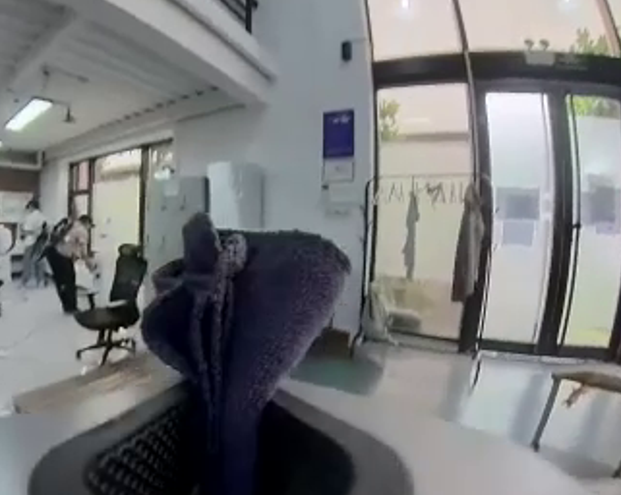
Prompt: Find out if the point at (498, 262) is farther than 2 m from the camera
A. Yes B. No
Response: A

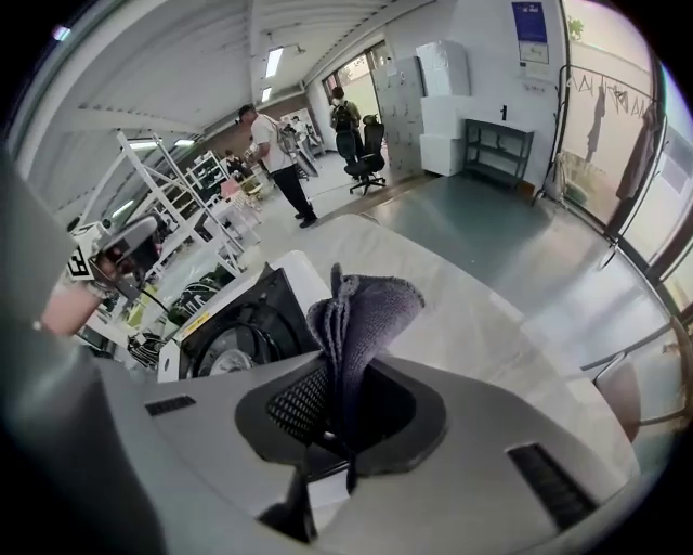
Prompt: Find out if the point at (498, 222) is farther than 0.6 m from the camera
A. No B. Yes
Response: B

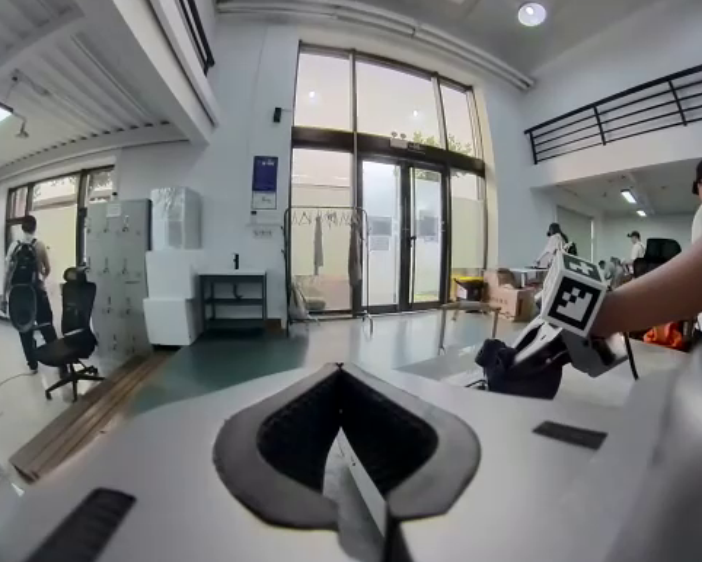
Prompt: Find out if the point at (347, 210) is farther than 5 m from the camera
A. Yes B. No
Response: B

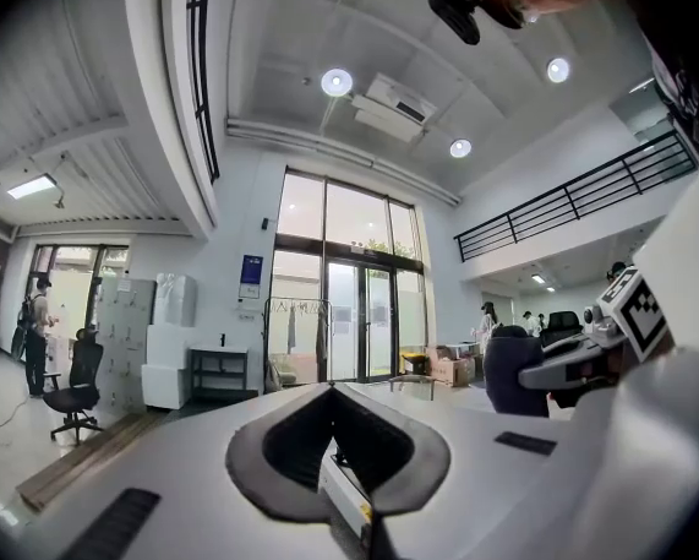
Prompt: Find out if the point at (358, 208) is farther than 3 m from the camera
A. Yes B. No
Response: A

